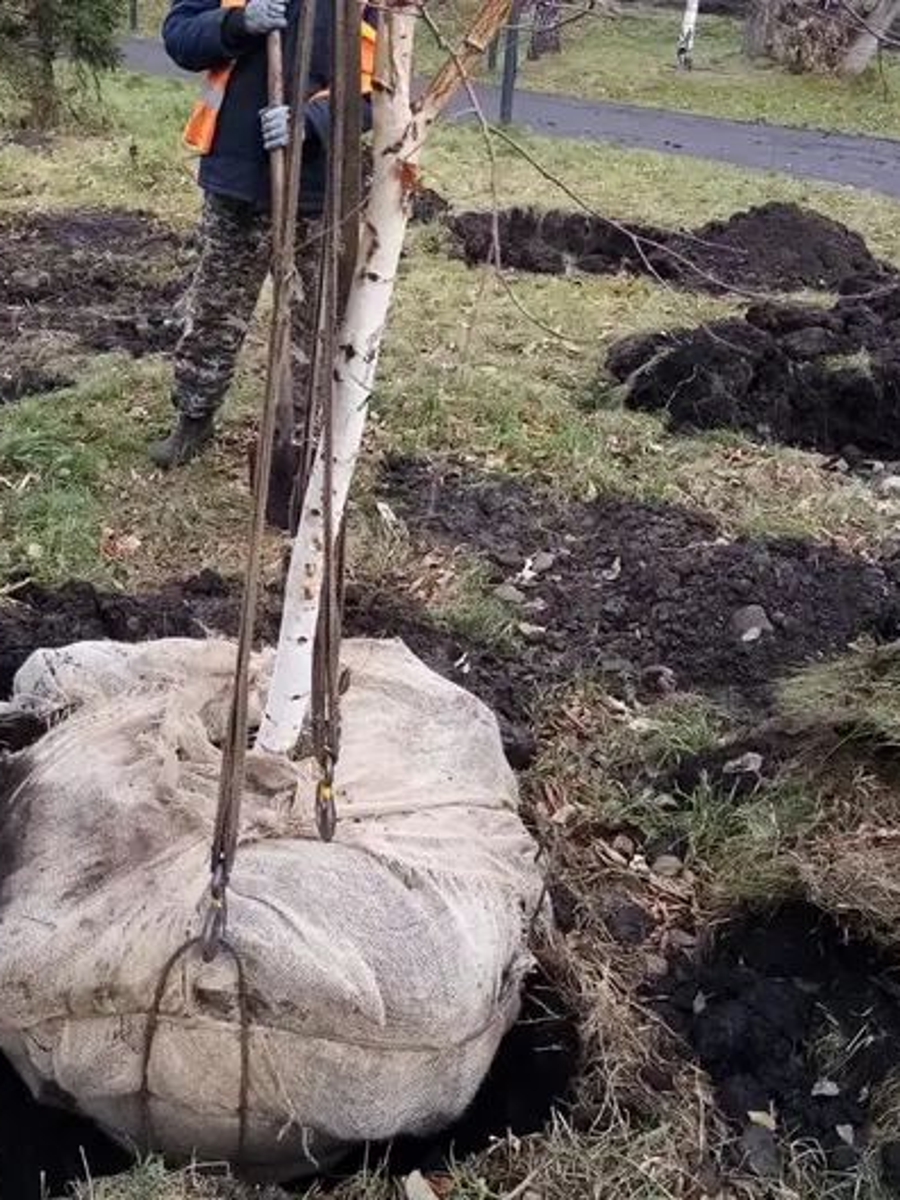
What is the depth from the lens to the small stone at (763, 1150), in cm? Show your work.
Opposite edges: (754, 1122), (768, 1179)
Real size across the line of sight ≈ 9.9 cm
Size in pixels = sqrt((768 - 754)^2 + (1179 - 1122)^2) = 59 px
Focal length ≈ 1370 px
Depth = focal length * real size / size in pixels = 1370 * 9.9 / 59 = 229.9 cm
